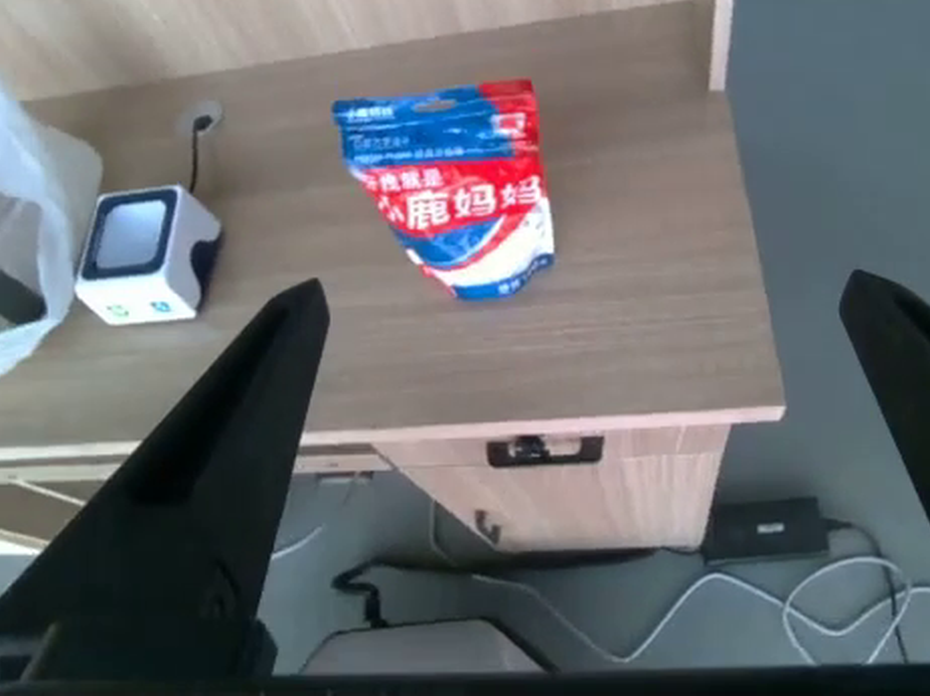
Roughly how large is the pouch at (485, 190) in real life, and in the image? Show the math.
Real span ≈ 13.0 cm
Opposite edges: (376, 204), (546, 183)
Span in pixels = √((546 - 376)² + (204 - 183)²) = 171 px
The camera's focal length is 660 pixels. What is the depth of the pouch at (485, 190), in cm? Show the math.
Distance = focal length × real span / span in pixels = 660 × 13.0 / 171 = 50.2 cm
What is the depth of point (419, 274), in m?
0.60
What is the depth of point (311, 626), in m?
1.15
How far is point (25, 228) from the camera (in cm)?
71.7
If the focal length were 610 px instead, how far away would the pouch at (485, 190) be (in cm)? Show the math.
Distance = focal length × real span / span in pixels = 610 × 13.0 / 171 = 46.4 cm
